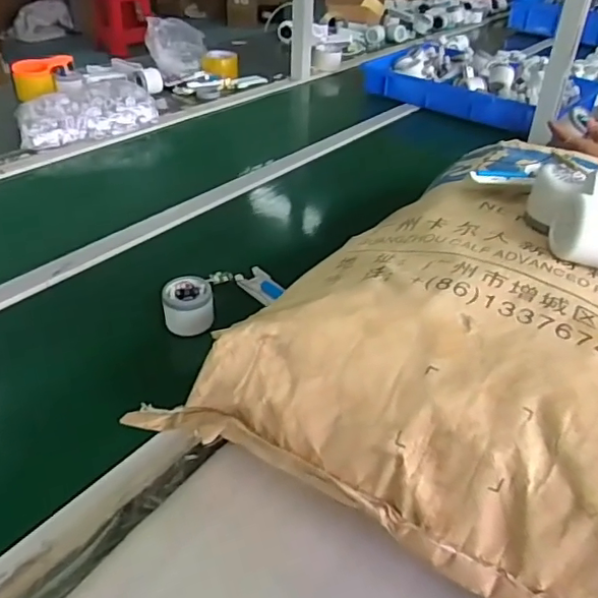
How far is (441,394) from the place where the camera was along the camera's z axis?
387 millimetres

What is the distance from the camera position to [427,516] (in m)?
0.390

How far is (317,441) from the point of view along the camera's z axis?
423mm

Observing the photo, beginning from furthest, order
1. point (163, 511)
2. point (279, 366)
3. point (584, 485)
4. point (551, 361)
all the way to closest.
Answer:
point (163, 511), point (279, 366), point (551, 361), point (584, 485)

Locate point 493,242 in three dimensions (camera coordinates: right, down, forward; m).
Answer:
(0.172, -0.050, 0.490)

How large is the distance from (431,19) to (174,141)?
1.299m

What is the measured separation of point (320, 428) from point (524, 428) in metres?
0.141

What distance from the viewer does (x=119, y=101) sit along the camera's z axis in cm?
116.3

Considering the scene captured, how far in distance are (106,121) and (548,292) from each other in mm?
975

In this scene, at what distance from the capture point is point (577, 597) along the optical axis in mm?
362

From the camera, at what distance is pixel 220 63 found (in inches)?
59.01

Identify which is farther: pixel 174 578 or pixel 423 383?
pixel 174 578

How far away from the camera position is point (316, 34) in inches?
72.03

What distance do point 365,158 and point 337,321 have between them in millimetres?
1289

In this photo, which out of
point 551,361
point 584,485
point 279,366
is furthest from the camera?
point 279,366

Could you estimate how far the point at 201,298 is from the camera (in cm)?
69.4

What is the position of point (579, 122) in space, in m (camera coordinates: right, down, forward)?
(0.503, -0.317, 0.979)

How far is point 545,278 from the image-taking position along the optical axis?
0.447 m

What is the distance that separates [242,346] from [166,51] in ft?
4.155

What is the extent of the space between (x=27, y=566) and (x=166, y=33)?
4.370 feet

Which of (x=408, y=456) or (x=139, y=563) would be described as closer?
(x=408, y=456)

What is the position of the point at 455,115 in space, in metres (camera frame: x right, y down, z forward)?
(0.368, -0.434, 1.302)

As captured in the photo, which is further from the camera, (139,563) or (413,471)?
(139,563)
